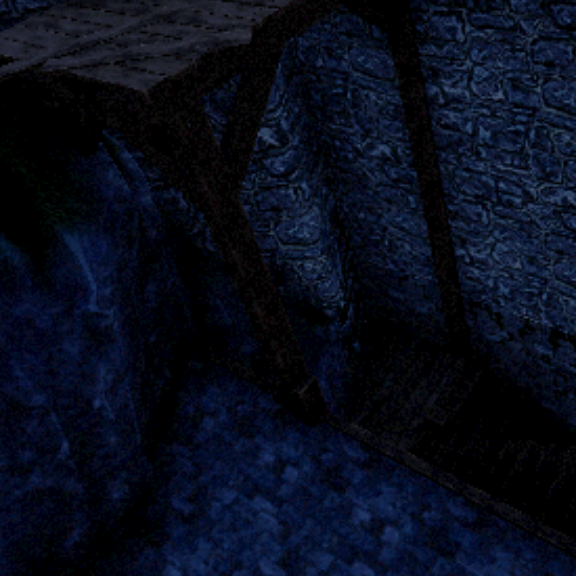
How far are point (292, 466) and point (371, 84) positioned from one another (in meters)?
5.08

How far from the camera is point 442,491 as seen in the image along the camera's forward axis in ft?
26.6

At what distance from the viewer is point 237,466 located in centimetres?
924

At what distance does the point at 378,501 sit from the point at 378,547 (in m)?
0.50

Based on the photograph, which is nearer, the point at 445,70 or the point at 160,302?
the point at 445,70

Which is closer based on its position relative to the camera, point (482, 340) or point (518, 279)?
point (518, 279)

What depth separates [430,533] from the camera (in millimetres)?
7839

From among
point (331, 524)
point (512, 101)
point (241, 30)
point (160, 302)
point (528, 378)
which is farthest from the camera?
point (528, 378)

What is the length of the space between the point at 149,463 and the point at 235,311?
2.99m

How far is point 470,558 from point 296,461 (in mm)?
2429

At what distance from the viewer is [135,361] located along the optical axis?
866cm

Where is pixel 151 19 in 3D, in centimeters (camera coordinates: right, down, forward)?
(-138, -278, 695)

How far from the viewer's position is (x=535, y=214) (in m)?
8.78

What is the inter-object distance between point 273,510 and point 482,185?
15.8 ft

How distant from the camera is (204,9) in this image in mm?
6868

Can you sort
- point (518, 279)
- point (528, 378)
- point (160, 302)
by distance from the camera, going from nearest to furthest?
1. point (160, 302)
2. point (518, 279)
3. point (528, 378)

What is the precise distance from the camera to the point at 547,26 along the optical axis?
661 centimetres

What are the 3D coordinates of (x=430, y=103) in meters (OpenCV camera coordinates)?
(1.91, -2.49, 8.67)

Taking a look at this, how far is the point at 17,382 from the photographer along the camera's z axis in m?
8.05

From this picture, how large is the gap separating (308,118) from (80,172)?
147 inches

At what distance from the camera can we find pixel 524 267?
31.8 ft

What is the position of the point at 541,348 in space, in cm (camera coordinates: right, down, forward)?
(417, 100, 1082)

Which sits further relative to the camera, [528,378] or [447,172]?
[528,378]
